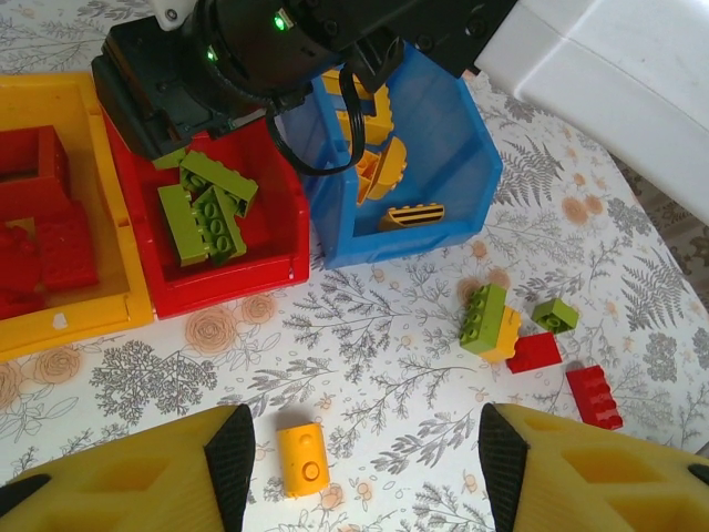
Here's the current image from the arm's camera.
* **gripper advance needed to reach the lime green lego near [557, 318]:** 30.9 cm.
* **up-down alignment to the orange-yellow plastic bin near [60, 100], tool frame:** 4.6 cm up.
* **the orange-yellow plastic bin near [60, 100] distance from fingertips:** 33.8 cm.
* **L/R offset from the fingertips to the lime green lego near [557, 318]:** 20.4 cm to the right.
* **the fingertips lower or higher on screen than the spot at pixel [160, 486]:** Higher.
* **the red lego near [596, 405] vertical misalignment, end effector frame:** 24.1 cm down.
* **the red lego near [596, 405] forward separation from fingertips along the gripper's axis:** 25.7 cm.
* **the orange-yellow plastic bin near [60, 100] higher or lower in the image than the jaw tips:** Higher.
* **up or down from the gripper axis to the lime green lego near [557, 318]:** Down.
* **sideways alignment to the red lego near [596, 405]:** 23.6 cm to the right.
